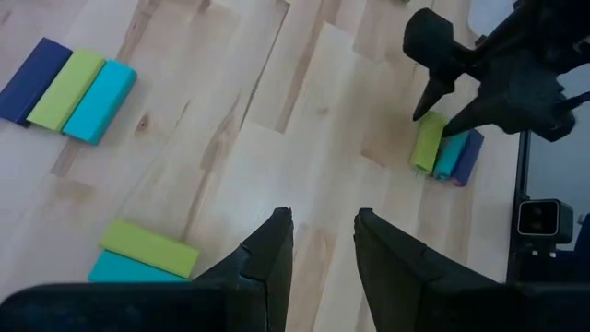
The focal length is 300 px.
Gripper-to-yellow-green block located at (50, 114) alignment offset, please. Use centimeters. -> 21.2 cm to the left, 1.5 cm up.
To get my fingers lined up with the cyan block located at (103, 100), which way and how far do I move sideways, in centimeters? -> 17.8 cm to the left.
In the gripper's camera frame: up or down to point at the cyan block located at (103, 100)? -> Up.
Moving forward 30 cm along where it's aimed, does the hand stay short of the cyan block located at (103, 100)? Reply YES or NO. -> NO.
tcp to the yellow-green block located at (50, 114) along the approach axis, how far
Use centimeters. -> Approx. 14.4 cm.
